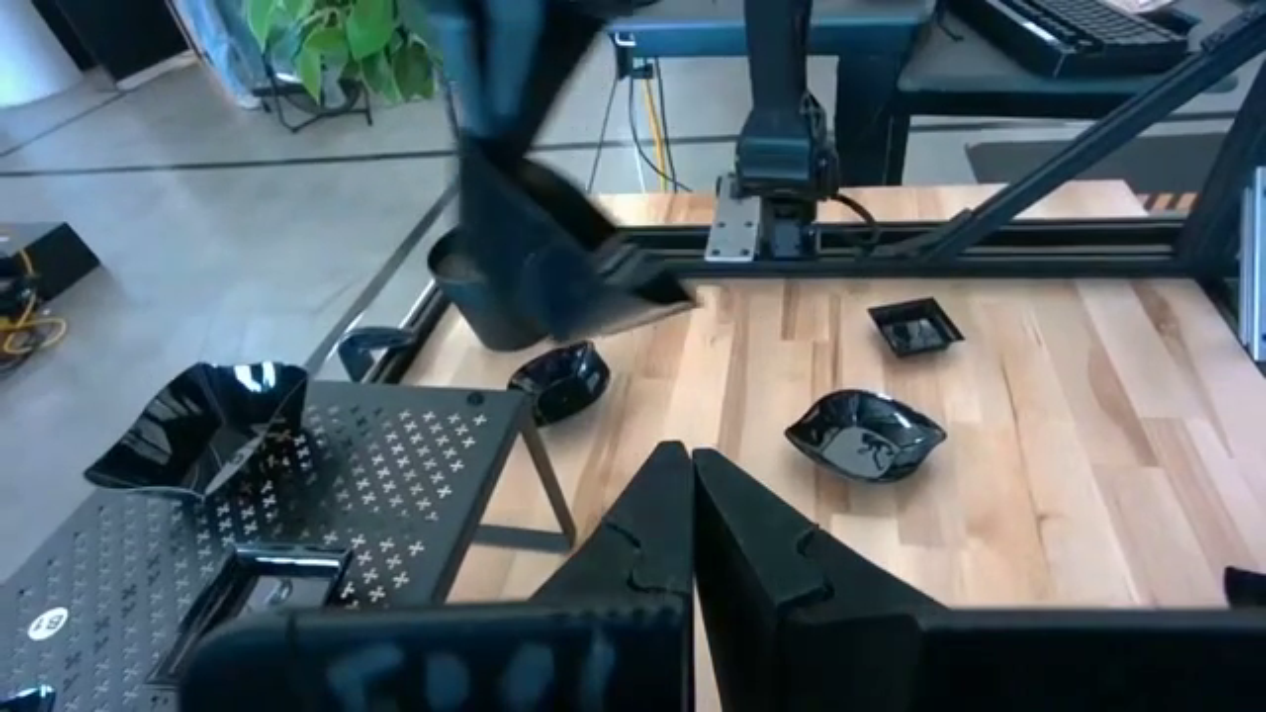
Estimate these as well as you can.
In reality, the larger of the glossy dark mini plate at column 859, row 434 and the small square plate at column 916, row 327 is the glossy dark mini plate.
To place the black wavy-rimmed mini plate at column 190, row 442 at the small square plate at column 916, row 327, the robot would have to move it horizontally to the right in the image.
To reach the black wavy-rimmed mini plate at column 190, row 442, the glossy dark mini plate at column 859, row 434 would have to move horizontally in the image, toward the left.
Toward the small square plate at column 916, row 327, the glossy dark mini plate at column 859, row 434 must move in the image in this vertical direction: up.
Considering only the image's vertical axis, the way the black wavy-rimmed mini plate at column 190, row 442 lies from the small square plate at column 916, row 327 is down.
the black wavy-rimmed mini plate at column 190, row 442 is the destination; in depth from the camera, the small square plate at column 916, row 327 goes closer
